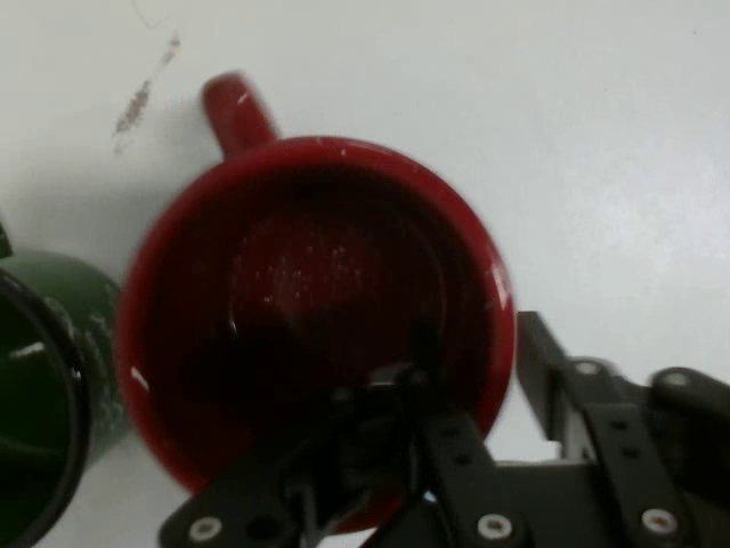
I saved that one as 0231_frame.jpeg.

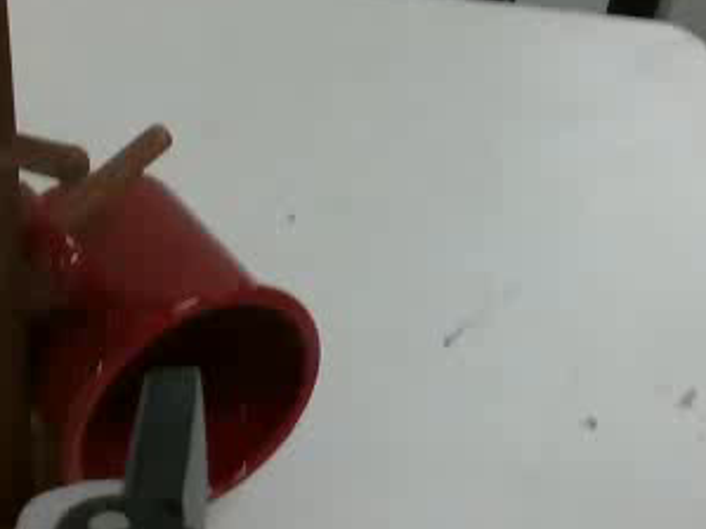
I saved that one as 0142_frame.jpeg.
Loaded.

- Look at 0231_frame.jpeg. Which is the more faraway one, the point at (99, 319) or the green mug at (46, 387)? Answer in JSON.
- {"answer": "green mug at (46, 387)"}
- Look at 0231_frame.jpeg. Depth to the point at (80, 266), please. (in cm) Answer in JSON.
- {"answer_cm": 25.0}
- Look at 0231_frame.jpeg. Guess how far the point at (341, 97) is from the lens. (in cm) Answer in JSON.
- {"answer_cm": 25.3}
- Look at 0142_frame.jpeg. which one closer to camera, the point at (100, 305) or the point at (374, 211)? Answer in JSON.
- {"answer": "point at (100, 305)"}
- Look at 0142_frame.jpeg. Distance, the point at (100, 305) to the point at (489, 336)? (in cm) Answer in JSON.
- {"answer_cm": 23.8}
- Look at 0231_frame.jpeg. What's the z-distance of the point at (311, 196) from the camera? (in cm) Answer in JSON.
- {"answer_cm": 23.5}
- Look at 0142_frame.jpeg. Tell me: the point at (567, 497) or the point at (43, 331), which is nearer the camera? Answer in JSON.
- {"answer": "point at (43, 331)"}
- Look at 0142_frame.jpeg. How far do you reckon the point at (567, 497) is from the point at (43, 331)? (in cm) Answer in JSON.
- {"answer_cm": 23.3}
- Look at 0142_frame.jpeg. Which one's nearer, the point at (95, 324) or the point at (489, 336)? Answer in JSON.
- {"answer": "point at (95, 324)"}
